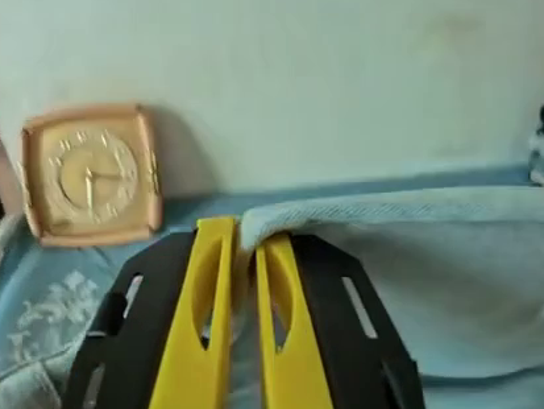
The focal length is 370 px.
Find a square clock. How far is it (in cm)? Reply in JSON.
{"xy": [92, 176], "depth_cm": 112.1}
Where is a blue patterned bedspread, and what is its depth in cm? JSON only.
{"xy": [36, 312], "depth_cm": 92.4}
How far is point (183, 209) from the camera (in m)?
1.251
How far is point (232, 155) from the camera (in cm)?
124.2
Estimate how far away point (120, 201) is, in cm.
113.9
